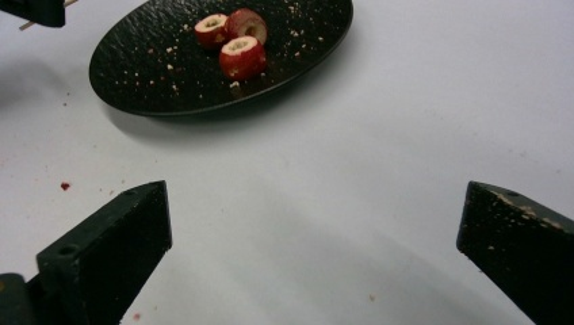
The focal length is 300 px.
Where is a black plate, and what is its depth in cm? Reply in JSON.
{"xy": [156, 77], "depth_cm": 22.0}
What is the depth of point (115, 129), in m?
0.210
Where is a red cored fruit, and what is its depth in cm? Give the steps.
Pixel: (241, 54)
Opposite edges: (221, 65), (264, 51)
Size in pixels = √((264 - 221)² + (65 - 51)²) = 45 px
Physical size ≈ 2.9 cm
Depth = focal length · physical size / size in pixels = 300 · 2.9 / 45 = 19.3 cm
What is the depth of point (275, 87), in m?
0.171
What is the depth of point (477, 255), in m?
0.082
